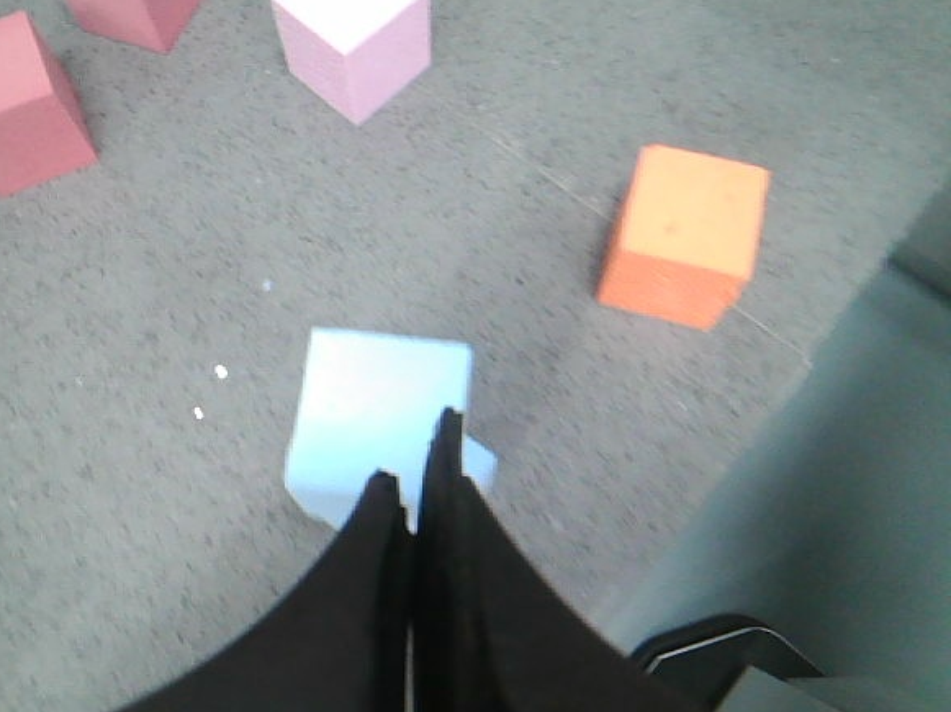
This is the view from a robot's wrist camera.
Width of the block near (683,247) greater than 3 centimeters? yes
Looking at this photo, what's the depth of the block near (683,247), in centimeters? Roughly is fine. 37
